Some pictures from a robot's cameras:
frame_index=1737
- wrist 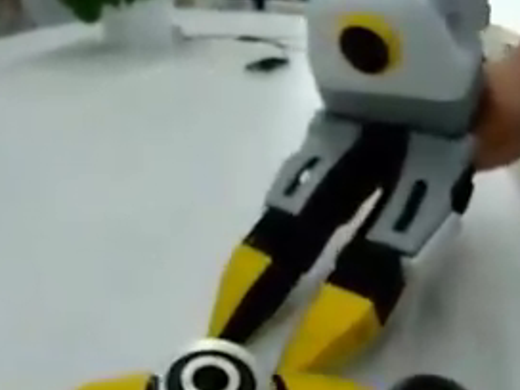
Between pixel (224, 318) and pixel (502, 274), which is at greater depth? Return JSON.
{"estimate": "pixel (502, 274)"}
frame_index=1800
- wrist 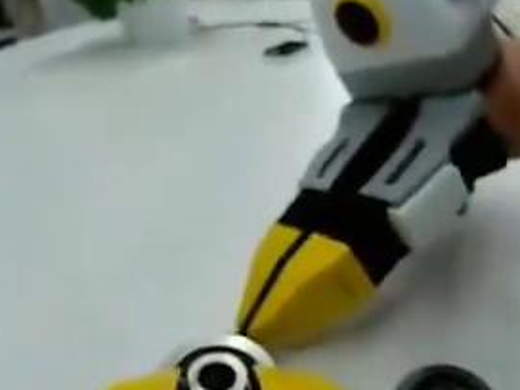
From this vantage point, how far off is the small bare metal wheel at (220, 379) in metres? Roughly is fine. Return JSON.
{"estimate_m": 0.13}
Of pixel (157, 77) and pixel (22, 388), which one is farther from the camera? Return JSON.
{"estimate": "pixel (157, 77)"}
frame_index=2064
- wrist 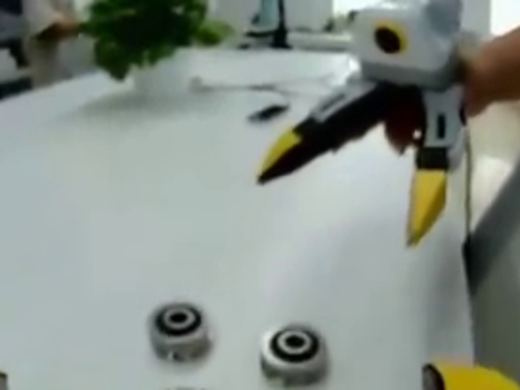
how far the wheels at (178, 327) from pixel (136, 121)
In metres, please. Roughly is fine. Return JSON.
{"estimate_m": 0.59}
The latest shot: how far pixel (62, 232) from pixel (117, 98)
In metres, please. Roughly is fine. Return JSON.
{"estimate_m": 0.66}
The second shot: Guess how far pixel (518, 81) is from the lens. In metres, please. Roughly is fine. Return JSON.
{"estimate_m": 0.16}
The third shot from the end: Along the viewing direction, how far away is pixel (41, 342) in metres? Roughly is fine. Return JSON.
{"estimate_m": 0.15}
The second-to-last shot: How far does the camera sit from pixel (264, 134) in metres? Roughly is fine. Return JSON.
{"estimate_m": 0.34}
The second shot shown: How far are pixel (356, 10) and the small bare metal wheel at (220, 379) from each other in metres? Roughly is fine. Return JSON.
{"estimate_m": 0.16}
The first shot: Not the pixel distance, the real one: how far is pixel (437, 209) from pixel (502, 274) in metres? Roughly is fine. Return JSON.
{"estimate_m": 0.12}
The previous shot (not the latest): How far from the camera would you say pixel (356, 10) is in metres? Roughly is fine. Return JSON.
{"estimate_m": 0.16}
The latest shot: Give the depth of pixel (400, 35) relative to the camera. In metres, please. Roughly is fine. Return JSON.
{"estimate_m": 0.27}
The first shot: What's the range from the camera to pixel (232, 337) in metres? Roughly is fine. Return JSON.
{"estimate_m": 0.16}
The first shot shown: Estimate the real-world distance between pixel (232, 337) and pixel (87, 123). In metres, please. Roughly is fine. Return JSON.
{"estimate_m": 0.30}
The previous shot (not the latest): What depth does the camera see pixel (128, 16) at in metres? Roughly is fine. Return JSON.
{"estimate_m": 0.70}
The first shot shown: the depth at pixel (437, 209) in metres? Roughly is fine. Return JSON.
{"estimate_m": 0.15}
